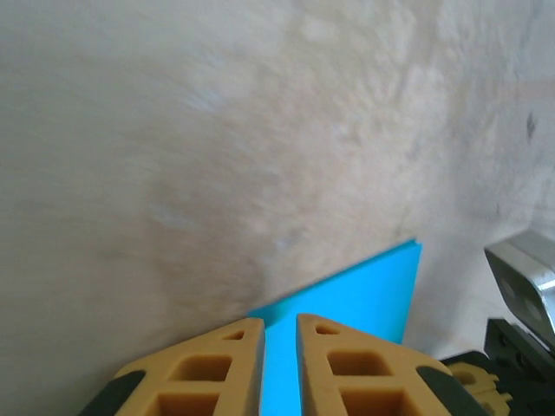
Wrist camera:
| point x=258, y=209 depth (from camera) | 8.5 cm |
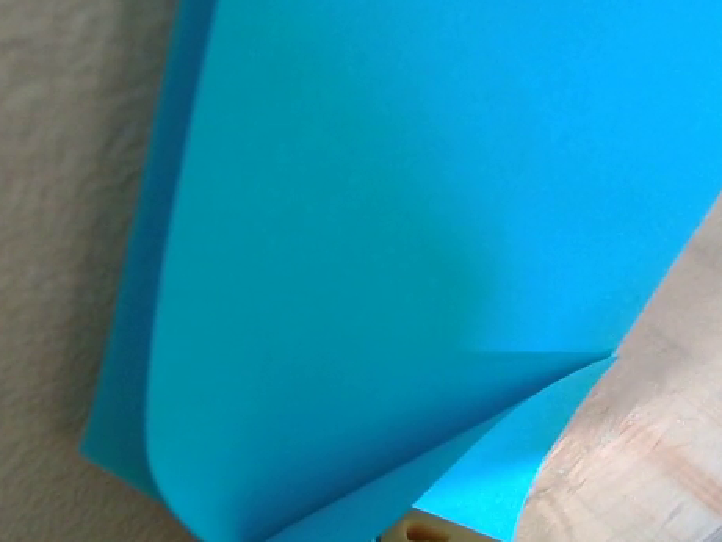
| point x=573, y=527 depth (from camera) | 18.1 cm |
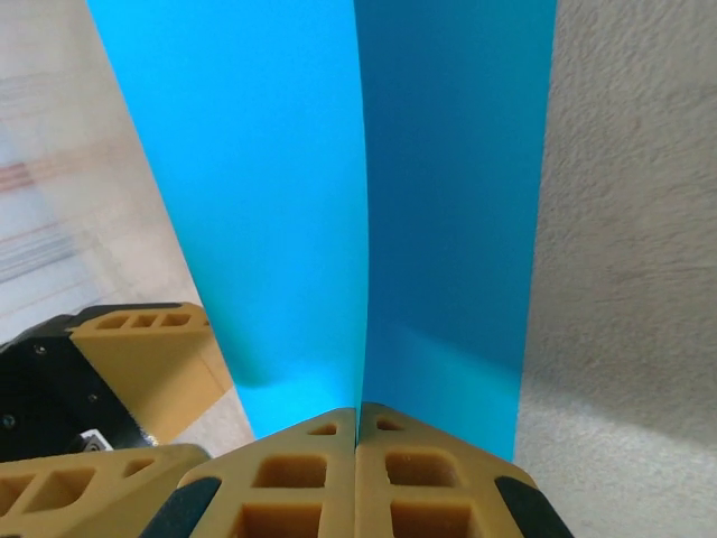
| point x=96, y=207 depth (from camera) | 33.3 cm |
